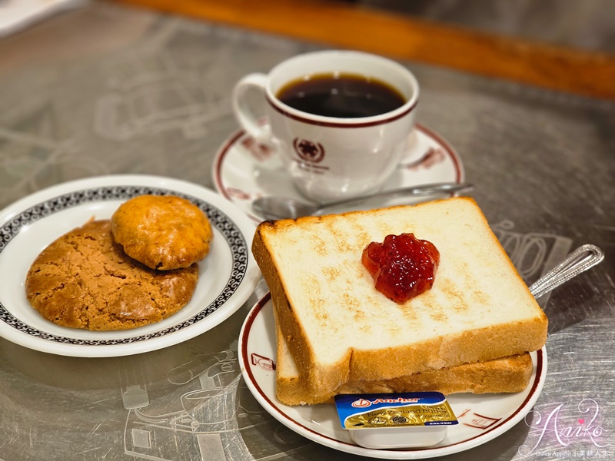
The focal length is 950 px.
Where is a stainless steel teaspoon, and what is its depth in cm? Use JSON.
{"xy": [310, 209], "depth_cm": 55.0}
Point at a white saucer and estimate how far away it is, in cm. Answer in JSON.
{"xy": [270, 177], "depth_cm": 58.6}
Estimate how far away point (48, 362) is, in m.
0.467
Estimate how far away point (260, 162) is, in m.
0.597
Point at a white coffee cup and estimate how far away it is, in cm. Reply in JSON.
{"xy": [330, 137], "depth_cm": 52.4}
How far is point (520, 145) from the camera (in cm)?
64.6
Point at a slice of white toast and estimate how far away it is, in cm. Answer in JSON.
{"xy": [381, 324], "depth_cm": 43.4}
